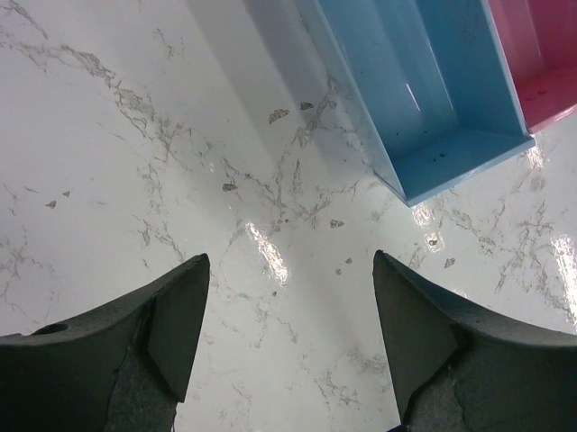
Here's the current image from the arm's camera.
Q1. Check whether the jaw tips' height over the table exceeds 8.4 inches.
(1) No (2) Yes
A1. (1) No

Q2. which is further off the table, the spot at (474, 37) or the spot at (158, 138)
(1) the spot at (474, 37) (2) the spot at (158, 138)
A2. (1) the spot at (474, 37)

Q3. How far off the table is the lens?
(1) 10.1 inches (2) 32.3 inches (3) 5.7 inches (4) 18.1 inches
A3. (1) 10.1 inches

